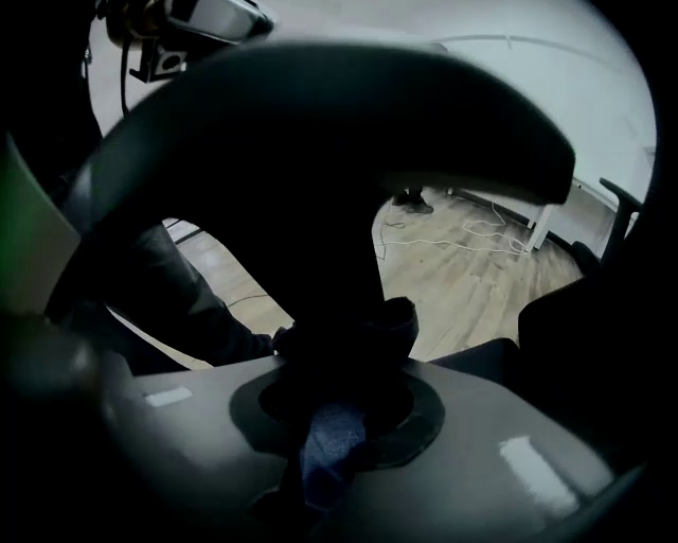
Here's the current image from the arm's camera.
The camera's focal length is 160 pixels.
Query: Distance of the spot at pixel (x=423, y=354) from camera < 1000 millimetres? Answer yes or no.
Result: Yes.
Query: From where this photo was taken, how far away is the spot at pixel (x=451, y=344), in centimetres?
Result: 54.6 centimetres.
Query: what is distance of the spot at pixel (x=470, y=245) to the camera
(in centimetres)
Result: The spot at pixel (x=470, y=245) sits about 99.4 centimetres away.
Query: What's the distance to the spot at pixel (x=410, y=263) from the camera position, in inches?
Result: 36.1 inches from the camera.
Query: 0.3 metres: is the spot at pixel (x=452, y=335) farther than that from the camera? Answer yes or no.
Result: Yes.
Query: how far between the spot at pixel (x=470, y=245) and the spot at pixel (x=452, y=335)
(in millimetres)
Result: Estimated: 793 millimetres.
